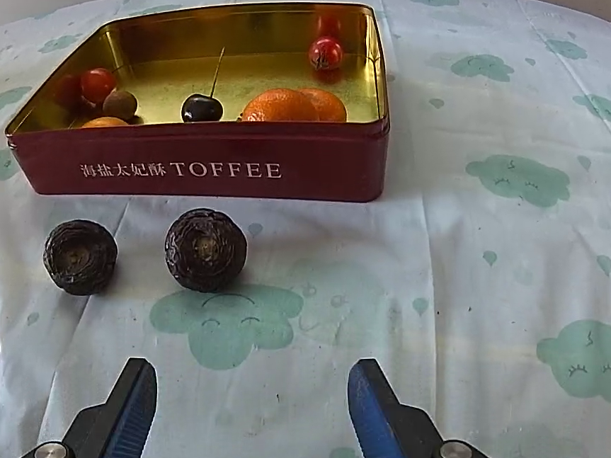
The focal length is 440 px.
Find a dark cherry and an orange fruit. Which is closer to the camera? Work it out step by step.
Dark cherry: at (200, 107), depth ≈ 27.4 cm
Orange fruit: at (275, 103), depth ≈ 20.9 cm
Depths: 20.9 < 27.4
Answer: orange fruit
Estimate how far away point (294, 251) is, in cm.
21.7
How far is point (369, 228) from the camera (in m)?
0.220
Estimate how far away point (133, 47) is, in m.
0.358
